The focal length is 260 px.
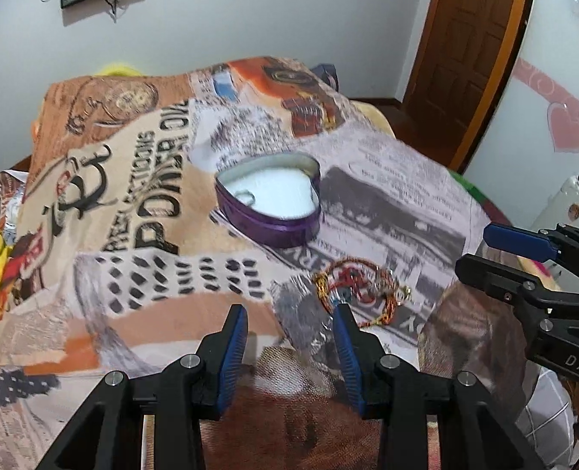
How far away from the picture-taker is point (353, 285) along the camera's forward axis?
0.196 metres

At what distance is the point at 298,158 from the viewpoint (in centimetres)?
26.2

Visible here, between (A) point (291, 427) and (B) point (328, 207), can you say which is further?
(B) point (328, 207)

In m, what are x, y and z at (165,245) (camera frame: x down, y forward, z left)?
(0.007, 0.188, 0.096)

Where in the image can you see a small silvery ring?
[245,197]

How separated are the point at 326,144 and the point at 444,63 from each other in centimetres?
187.8

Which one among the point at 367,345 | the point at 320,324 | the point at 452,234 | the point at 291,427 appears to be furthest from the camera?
the point at 452,234

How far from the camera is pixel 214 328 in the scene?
0.143 m

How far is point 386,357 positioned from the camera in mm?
76

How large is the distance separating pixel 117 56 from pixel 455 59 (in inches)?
81.16

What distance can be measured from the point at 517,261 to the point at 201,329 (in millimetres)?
323

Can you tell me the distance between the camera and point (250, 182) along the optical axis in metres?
0.246

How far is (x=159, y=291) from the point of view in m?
0.167

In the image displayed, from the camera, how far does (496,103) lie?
30.70 inches

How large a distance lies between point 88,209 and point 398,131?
1959 mm

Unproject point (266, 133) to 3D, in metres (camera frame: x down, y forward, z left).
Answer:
(-0.136, 0.334, 0.031)

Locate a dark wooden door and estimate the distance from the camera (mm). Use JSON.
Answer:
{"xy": [462, 55], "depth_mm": 1198}

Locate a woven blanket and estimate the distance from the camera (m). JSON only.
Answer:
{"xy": [127, 210], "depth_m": 0.210}

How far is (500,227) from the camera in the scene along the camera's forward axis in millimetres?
141

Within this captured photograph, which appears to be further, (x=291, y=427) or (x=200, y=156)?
(x=200, y=156)

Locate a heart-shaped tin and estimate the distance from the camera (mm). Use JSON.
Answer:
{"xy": [270, 205], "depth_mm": 228}
